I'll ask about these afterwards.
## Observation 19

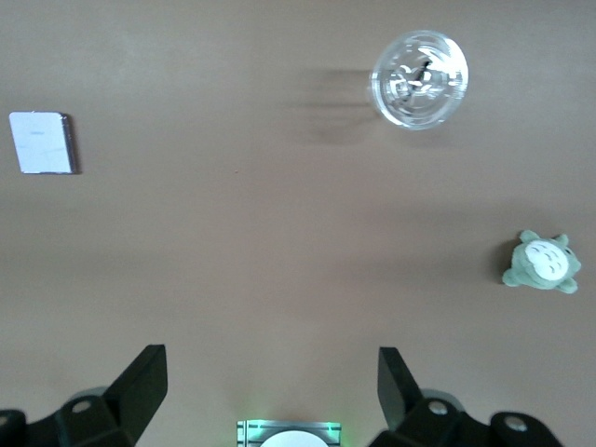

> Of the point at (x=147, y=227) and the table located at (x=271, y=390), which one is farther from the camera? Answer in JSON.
{"answer": "table located at (x=271, y=390)"}
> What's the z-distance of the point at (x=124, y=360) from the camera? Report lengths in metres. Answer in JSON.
{"answer_m": 0.628}
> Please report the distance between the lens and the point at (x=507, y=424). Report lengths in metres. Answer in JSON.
{"answer_m": 0.095}
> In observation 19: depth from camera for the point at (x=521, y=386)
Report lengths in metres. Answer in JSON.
{"answer_m": 0.653}
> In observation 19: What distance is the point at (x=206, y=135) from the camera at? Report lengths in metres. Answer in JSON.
{"answer_m": 0.523}
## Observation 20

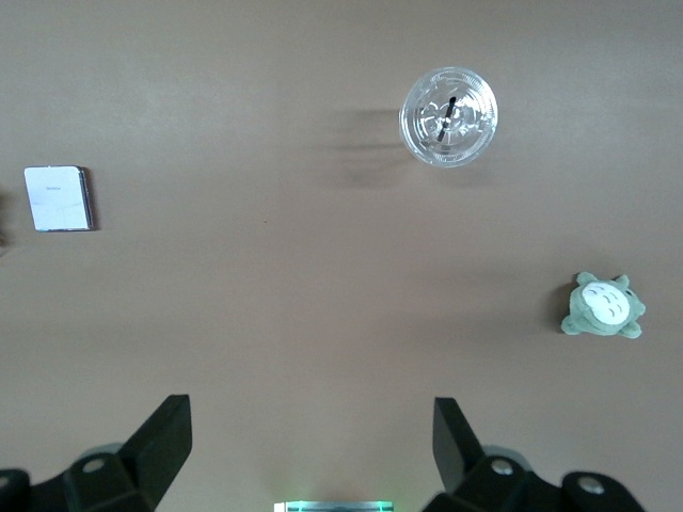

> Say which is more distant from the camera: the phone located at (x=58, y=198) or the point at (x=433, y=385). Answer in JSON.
{"answer": "point at (x=433, y=385)"}
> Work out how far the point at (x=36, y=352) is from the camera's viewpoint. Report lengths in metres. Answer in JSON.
{"answer_m": 0.609}
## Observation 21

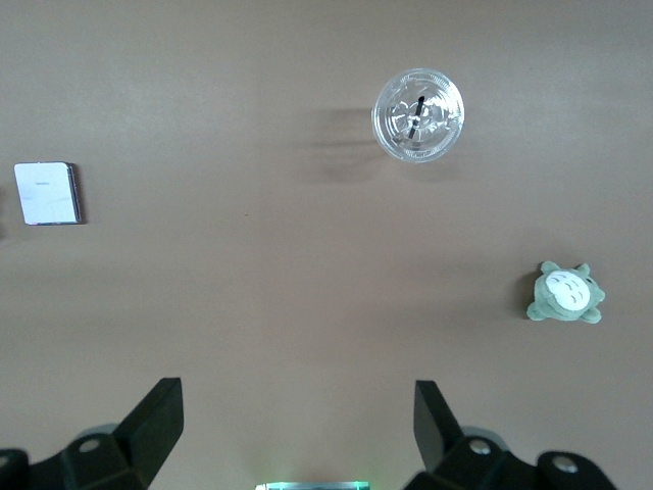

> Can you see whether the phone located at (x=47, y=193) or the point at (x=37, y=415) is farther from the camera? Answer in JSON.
{"answer": "point at (x=37, y=415)"}
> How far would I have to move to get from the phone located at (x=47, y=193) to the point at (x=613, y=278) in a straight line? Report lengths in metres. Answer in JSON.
{"answer_m": 0.854}
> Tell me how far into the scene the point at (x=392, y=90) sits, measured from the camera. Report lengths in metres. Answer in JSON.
{"answer_m": 0.419}
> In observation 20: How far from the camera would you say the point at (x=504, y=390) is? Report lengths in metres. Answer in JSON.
{"answer_m": 0.636}
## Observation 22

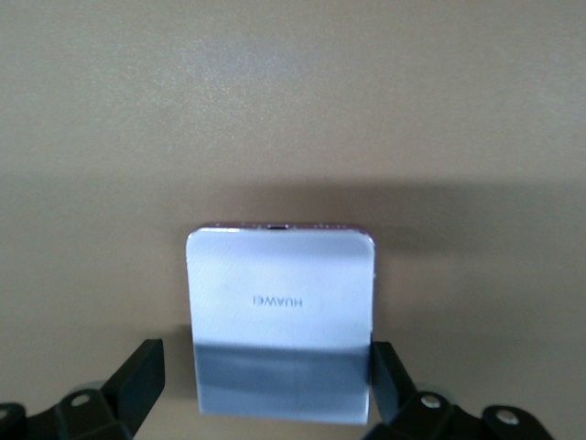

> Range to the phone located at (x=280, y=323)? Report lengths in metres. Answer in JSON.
{"answer_m": 0.139}
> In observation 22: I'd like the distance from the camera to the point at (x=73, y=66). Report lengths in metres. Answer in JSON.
{"answer_m": 0.141}
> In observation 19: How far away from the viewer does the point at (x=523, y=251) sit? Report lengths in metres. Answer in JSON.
{"answer_m": 0.535}
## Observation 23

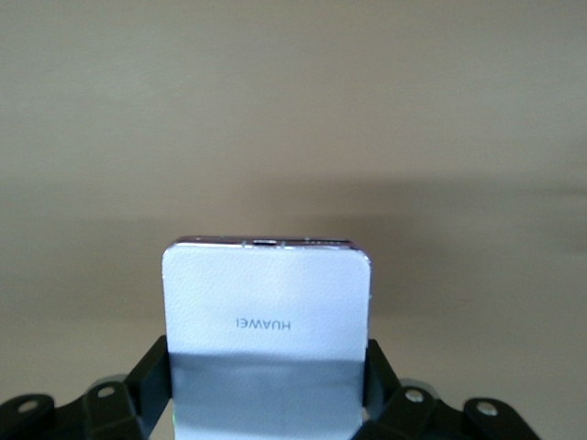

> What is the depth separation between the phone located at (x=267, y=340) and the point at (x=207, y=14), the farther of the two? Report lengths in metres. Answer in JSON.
{"answer_m": 0.135}
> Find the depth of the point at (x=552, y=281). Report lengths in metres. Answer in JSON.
{"answer_m": 0.319}
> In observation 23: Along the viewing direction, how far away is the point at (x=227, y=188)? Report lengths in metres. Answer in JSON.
{"answer_m": 0.292}
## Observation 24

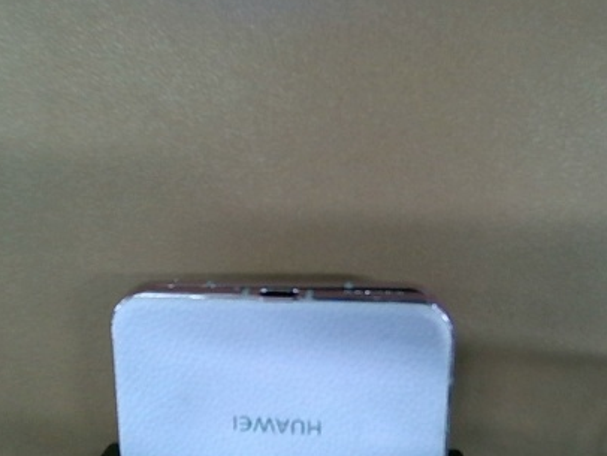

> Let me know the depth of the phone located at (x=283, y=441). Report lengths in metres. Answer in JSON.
{"answer_m": 0.124}
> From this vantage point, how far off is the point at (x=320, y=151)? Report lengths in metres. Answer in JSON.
{"answer_m": 0.146}
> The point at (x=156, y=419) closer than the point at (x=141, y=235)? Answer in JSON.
{"answer": true}
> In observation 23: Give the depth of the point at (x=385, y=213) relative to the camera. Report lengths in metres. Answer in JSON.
{"answer_m": 0.301}
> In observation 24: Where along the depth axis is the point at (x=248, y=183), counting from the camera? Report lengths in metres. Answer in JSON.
{"answer_m": 0.147}
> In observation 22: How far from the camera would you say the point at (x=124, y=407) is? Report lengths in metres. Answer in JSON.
{"answer_m": 0.115}
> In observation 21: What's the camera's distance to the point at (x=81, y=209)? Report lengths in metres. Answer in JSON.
{"answer_m": 0.567}
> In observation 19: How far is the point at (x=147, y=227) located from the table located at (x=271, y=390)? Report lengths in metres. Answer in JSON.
{"answer_m": 0.360}
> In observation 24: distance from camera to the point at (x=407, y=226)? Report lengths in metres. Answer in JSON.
{"answer_m": 0.147}
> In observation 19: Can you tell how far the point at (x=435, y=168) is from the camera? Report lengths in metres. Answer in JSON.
{"answer_m": 0.541}
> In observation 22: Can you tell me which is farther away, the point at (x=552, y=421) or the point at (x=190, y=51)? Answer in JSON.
{"answer": "point at (x=552, y=421)"}
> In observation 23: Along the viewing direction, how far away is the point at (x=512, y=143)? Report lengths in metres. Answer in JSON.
{"answer_m": 0.289}
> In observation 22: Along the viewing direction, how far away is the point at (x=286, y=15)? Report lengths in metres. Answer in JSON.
{"answer_m": 0.133}
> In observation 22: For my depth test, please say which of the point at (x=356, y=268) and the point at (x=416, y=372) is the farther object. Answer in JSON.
{"answer": "point at (x=416, y=372)"}
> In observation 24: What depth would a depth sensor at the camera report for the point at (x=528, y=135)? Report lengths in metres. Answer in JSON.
{"answer_m": 0.143}
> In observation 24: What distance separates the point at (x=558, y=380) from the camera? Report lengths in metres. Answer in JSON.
{"answer_m": 0.149}
